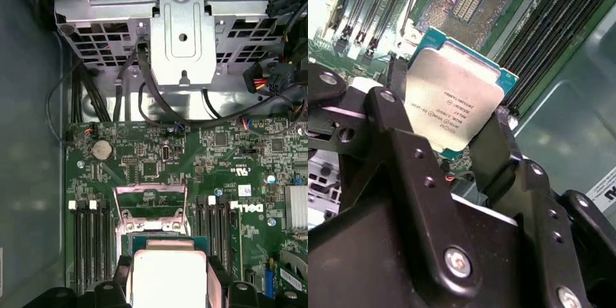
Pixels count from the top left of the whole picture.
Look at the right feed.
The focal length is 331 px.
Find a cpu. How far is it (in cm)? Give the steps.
Pixel: (456, 95)
Opposite edges: (407, 71), (487, 120)
Span in the image = √((487 - 407)² + (120 - 71)²) = 94 px
Actual span ≈ 4.2 cm
Depth = focal length · actual span / span in the image = 331 · 4.2 / 94 = 14.8 cm
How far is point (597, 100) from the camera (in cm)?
21.2
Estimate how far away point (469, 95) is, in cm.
14.4
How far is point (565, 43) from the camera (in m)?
0.242
